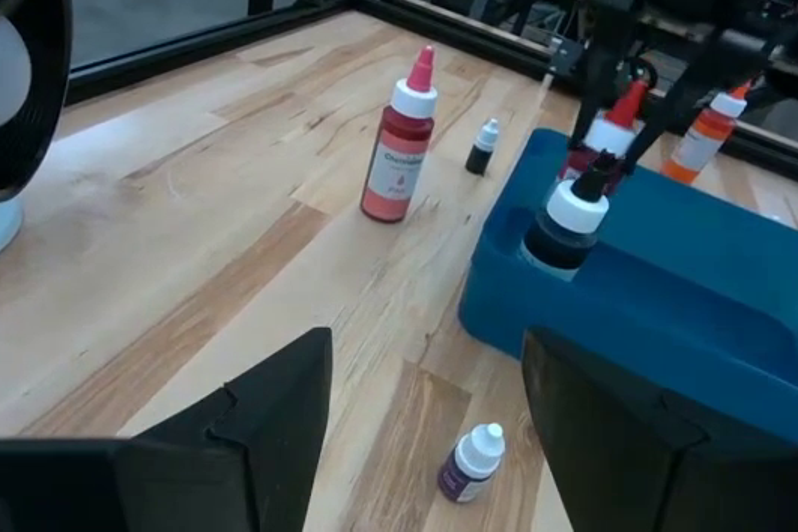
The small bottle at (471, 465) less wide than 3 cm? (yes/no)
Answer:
yes
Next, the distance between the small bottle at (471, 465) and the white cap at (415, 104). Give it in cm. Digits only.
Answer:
20.7
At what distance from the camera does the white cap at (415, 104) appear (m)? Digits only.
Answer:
0.298
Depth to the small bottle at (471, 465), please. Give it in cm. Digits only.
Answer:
19.7
